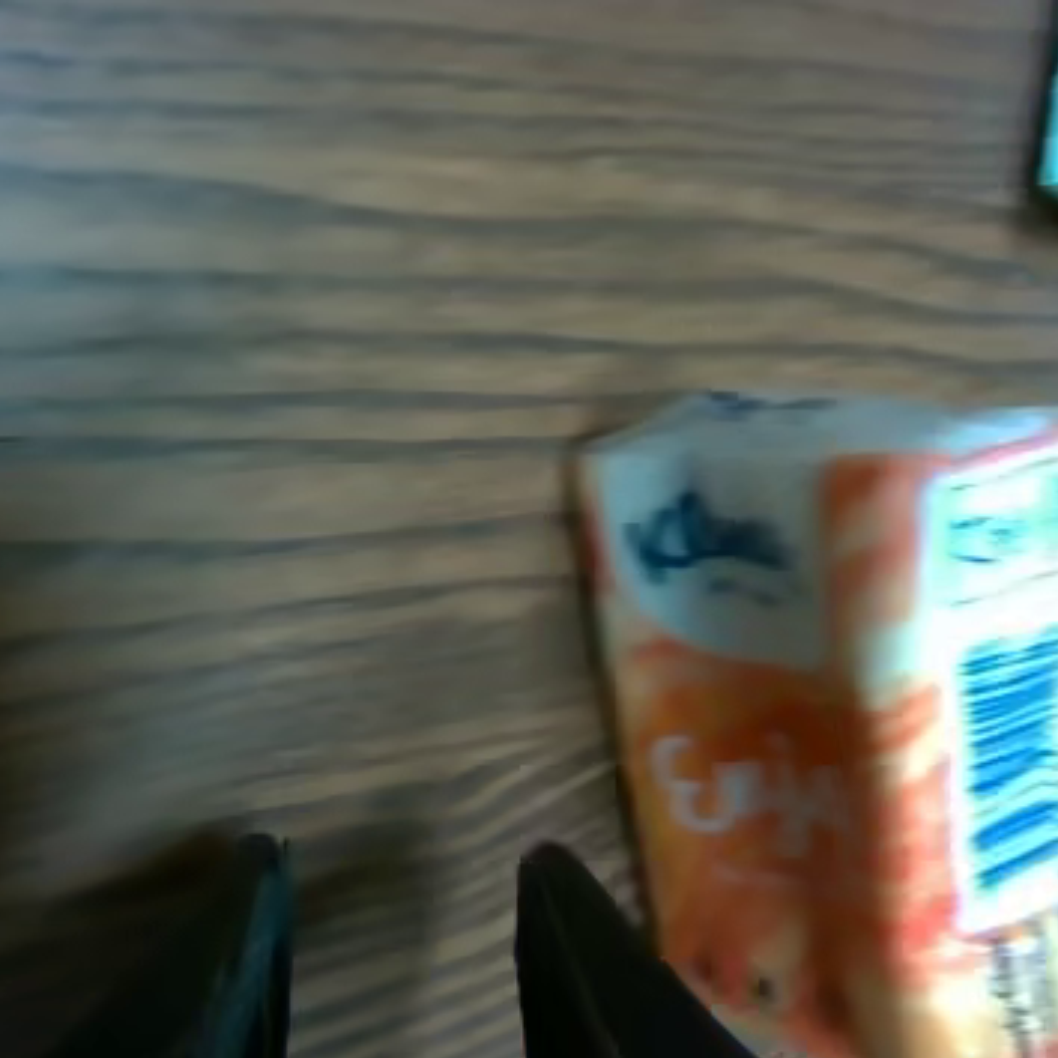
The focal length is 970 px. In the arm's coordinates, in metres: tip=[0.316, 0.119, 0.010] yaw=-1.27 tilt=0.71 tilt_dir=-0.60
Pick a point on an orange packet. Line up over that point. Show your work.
Orange packet: at (859, 751)
Going straight down, the gripper lands at: (338, 845)
Error right in the image ≈ 0.035 m
Error up in the image ≈ 0.014 m
Image right, in the arm's axes = (cos(yaw), sin(yaw)) = (cos(-1.27), sin(-1.27)) = (0.296, -0.955)
Image up, in the arm's axes = (-sin(yaw), cos(yaw)) = (0.955, 0.296)
Move = error right × image right + error up × image up = 0.035 × (0.296, -0.955) + 0.014 × (0.955, 0.296) = (0.024, -0.029) m
Goal = tip + move = (0.316, 0.119) + (0.024, -0.029) = (0.340, 0.090) m
Distance to move = √(0.024² + (-0.029)²) = 0.038 m
Already lined up (within 0.02 m)? 0.038 ≥ 0.02, so no
